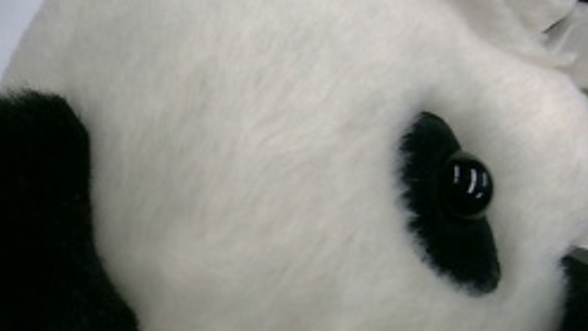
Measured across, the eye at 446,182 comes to 1.1 cm.
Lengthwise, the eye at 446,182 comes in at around 2.7 cm.
